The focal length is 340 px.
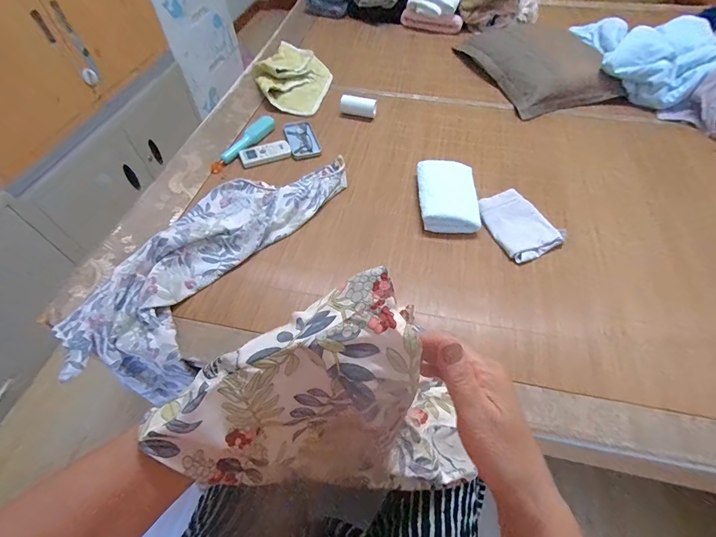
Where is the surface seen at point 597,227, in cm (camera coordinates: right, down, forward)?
(54.3, -9.3, 77.0)

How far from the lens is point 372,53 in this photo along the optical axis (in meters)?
1.35

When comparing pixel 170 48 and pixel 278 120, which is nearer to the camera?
pixel 278 120

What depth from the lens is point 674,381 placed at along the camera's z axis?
55.4cm

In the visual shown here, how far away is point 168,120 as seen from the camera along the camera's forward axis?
146.6 cm

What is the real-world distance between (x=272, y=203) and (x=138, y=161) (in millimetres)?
1063

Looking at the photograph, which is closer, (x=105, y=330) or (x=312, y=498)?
(x=312, y=498)

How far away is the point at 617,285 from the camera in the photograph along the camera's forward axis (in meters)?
0.68

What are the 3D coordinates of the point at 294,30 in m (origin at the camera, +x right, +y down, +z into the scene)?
(-0.293, -1.102, 1.570)

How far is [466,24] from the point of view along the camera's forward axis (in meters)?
1.38

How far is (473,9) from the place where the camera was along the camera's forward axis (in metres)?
1.35

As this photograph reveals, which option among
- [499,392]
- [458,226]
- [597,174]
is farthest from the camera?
[597,174]

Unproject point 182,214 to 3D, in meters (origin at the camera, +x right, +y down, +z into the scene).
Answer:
(-0.390, -0.120, 0.756)

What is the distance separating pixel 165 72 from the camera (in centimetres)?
149.9

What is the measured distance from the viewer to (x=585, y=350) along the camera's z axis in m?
0.58

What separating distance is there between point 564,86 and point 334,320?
1.17 metres

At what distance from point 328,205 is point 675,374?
702 mm

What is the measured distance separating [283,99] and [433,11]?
2.596 ft

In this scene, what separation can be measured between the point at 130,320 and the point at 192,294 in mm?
103

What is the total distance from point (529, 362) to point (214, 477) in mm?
485

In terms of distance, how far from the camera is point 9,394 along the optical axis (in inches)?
39.19

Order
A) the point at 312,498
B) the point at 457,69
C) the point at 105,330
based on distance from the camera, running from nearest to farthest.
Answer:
the point at 312,498 → the point at 105,330 → the point at 457,69

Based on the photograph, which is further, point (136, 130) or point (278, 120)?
point (136, 130)
